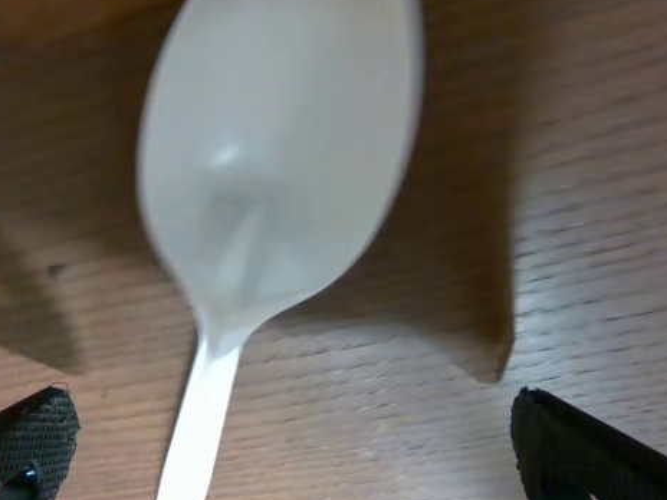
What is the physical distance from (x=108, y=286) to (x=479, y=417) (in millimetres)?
87

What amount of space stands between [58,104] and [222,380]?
0.06 meters

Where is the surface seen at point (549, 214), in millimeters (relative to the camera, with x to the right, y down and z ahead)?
(38, -6, 87)

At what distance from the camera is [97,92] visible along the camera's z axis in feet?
0.24

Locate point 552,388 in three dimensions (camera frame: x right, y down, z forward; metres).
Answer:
(0.048, 0.031, 0.108)

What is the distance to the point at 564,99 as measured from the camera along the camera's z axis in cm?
7.7

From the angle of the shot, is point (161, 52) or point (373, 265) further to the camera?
point (373, 265)

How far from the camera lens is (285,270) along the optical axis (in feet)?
0.29

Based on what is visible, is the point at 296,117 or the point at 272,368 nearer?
the point at 296,117

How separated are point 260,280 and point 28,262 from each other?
47mm

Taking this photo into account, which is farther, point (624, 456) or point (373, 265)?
point (373, 265)

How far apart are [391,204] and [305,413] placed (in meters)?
0.06

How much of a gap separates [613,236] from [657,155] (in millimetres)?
15

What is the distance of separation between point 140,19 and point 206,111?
0.02m

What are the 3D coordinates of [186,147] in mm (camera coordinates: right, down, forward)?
(-25, -18, 78)

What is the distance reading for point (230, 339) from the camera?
97 millimetres

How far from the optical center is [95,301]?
9.2cm

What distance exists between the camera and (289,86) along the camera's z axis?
2.92 inches

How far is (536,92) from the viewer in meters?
0.08

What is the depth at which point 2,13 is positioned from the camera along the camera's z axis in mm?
66

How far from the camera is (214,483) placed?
0.12 metres
